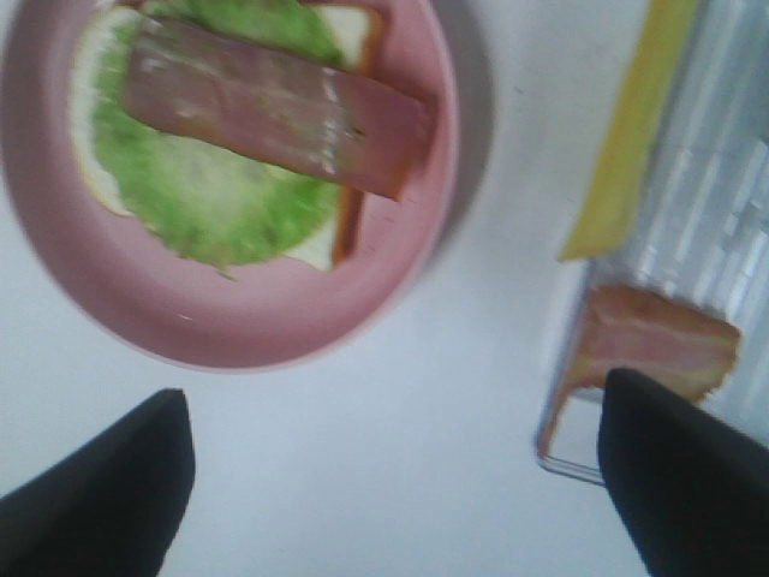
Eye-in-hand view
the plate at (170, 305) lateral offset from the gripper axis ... 10.1cm to the left.
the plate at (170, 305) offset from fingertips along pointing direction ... 16.9cm.
